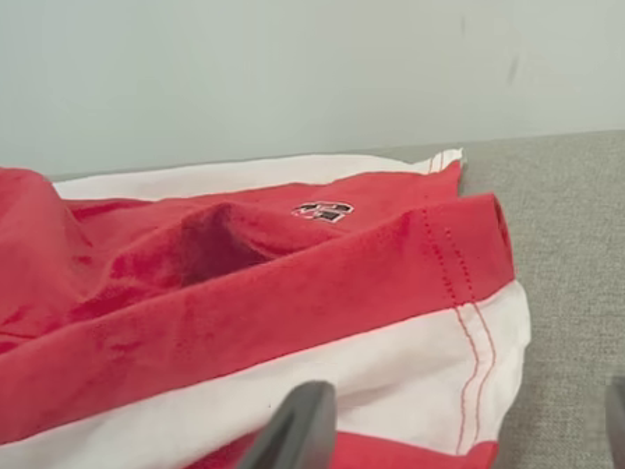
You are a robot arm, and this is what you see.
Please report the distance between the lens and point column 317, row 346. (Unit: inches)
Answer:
7.0 in
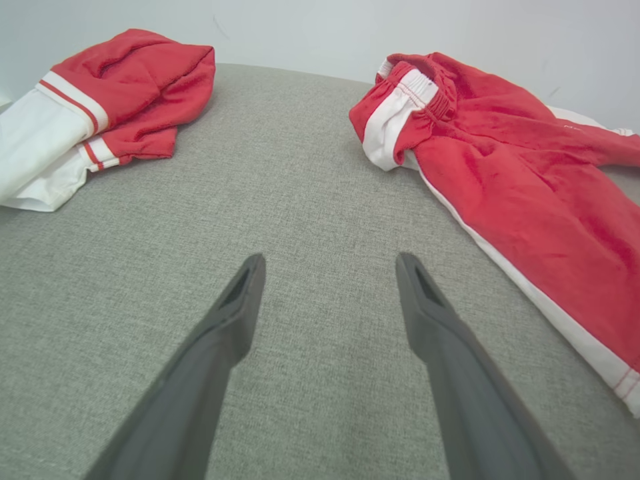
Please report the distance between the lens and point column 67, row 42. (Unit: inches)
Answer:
25.3 in
